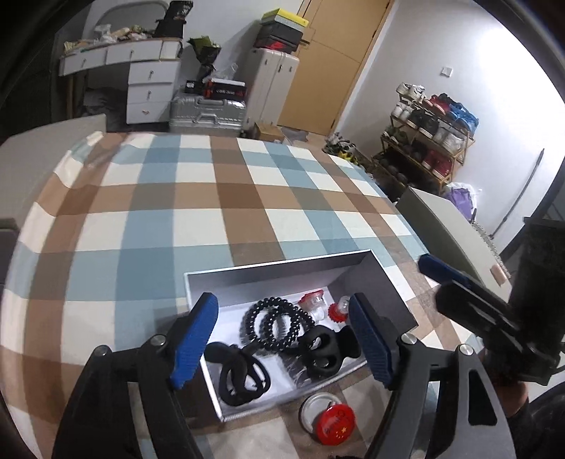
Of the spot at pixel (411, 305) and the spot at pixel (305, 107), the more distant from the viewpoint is the spot at pixel (305, 107).
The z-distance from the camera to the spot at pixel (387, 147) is 1.583 m.
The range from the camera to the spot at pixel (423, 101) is 1.055 m.
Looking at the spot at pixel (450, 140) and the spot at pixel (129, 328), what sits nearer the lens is the spot at pixel (129, 328).
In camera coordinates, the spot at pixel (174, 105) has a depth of 0.977 m.
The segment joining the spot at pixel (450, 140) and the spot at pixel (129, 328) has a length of 1.626 m.
